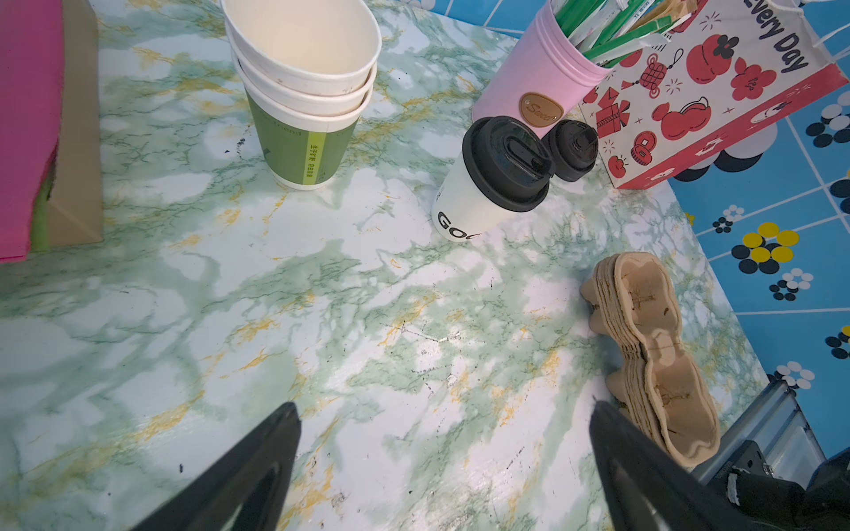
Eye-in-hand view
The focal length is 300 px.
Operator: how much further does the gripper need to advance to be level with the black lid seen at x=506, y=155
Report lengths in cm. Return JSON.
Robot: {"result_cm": 19.3}
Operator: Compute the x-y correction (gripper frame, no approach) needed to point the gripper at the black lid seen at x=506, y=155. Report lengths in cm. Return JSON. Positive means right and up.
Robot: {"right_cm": 5.7, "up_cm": 4.1}
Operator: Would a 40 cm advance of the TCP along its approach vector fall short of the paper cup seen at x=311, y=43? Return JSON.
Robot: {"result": false}
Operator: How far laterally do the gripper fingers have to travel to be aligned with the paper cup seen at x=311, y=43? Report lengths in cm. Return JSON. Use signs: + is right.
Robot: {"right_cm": -9.7}
